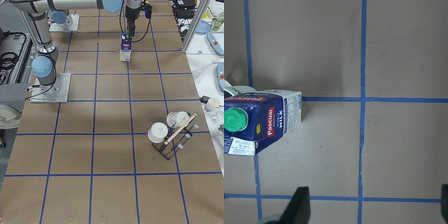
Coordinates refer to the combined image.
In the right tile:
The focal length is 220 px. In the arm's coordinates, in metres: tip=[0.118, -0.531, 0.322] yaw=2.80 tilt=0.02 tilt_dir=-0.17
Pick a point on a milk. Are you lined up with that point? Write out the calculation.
Milk: pixel (252, 124)
Going straight down, the gripper lands at: (366, 121)
Error right in the picture ≈ -0.153 m
Error up in the picture ≈ 0.030 m
Picture right, in the arm's axes = (cos(yaw), sin(yaw)) = (cos(2.80), sin(2.80)) = (-0.942, 0.335)
Picture up, in the arm's axes = (-sin(yaw), cos(yaw)) = (-0.335, -0.942)
Move = error right × picture right + error up × picture up = -0.153 × (-0.942, 0.335) + 0.030 × (-0.335, -0.942) = (0.134, -0.080) m
New position = tip + move = (0.118, -0.531) + (0.134, -0.080) = (0.252, -0.611) m
Distance to move = √(0.134² + (-0.080)²) = 0.156 m
Lined up (within 0.02 m)? 0.156 ≥ 0.02, so no
